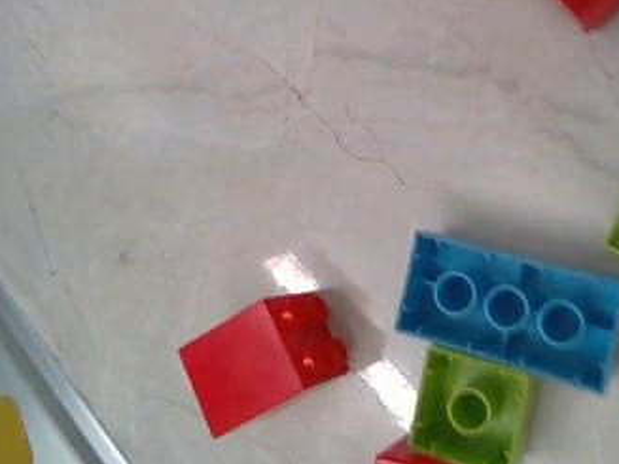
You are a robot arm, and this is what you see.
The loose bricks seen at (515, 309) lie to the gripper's right.
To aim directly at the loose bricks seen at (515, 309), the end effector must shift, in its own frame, down.
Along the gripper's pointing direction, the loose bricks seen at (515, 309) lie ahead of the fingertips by 0.108 meters.
